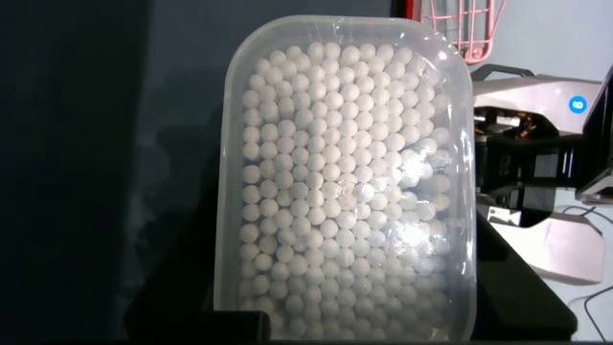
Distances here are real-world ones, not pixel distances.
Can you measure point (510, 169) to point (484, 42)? 42.1 cm
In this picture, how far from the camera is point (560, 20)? 106.5 cm
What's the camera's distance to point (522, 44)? 106.3 cm
